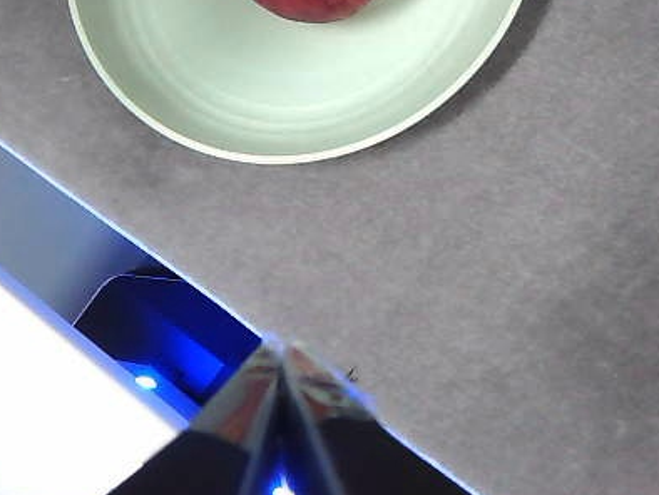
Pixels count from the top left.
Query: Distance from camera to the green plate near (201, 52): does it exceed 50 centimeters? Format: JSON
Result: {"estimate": false}
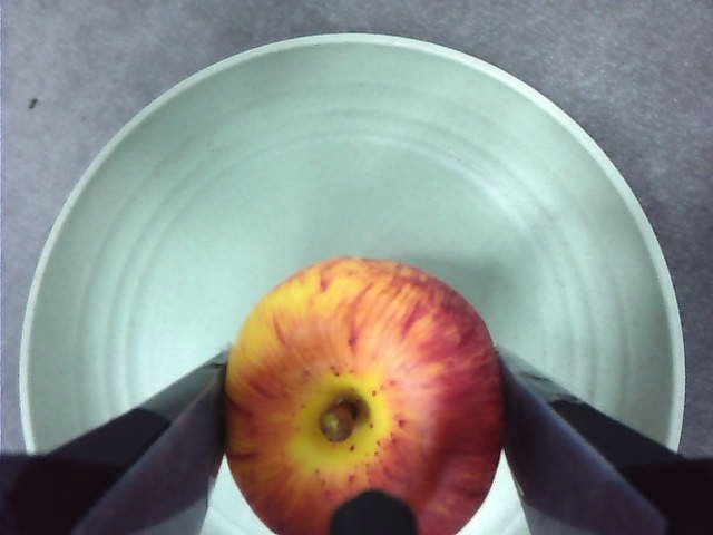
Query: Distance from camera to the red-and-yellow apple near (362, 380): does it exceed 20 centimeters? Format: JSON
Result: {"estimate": false}
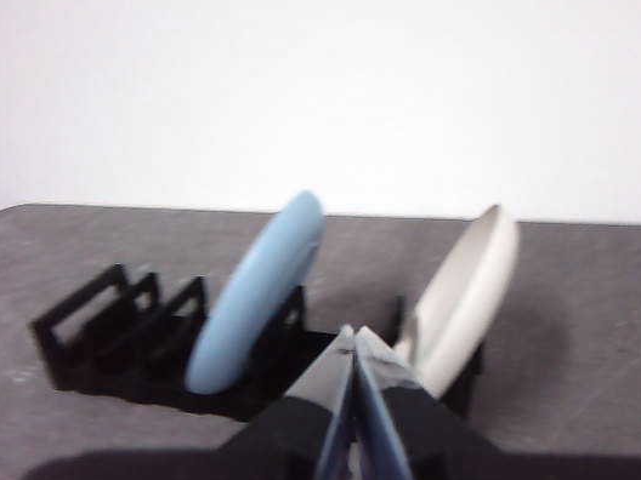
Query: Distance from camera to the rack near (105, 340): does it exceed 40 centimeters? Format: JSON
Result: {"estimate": true}
